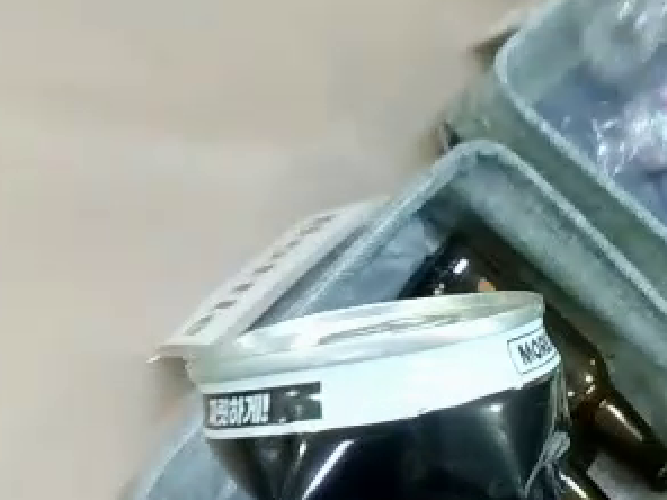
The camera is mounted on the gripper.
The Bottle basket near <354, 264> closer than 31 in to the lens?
yes

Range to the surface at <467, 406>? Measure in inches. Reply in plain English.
The distance from the camera to the surface at <467, 406> is 4.1 in.

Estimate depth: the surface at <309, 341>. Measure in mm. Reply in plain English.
From where the picture was taken, the surface at <309, 341> is about 110 mm away.

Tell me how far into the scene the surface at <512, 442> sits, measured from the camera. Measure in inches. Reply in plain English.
The surface at <512, 442> appears at a camera distance of 4.1 in.

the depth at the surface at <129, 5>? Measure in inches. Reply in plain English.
The z-distance from the camera to the surface at <129, 5> is 19.1 in.

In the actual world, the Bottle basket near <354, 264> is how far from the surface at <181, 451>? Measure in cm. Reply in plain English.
The 3D distance between the Bottle basket near <354, 264> and the surface at <181, 451> comes to 11.8 cm.

